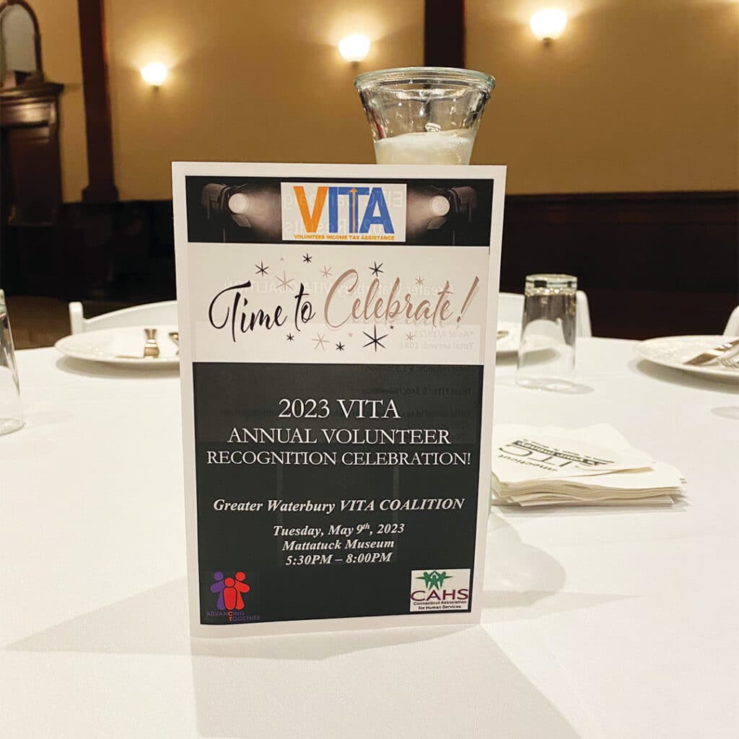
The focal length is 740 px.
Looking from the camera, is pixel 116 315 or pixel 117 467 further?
pixel 116 315

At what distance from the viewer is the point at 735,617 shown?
1.33 feet

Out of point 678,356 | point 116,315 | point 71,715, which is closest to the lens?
point 71,715

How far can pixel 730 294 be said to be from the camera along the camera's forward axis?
422cm

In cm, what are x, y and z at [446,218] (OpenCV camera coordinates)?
(4, -7, 34)

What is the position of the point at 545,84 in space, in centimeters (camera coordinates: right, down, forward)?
(105, -170, 444)

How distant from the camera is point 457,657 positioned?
362mm

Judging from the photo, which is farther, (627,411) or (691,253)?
(691,253)

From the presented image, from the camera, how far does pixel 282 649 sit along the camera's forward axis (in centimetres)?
37

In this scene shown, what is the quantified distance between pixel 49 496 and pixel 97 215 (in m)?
5.82

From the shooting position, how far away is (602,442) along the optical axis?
684mm

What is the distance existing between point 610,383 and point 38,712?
0.83 metres

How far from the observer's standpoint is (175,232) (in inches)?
13.0

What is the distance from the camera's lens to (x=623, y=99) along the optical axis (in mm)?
4301

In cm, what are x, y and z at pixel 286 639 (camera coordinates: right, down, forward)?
(-4, 14, 38)

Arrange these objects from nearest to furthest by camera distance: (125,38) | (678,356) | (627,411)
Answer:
(627,411)
(678,356)
(125,38)

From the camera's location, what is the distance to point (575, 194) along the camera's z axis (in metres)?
4.45

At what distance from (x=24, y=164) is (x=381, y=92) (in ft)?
22.6

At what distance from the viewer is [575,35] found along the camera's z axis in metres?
4.34

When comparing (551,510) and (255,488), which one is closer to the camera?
(255,488)

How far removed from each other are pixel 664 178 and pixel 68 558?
4.46 metres

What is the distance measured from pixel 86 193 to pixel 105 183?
19 centimetres

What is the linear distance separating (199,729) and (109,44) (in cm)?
635
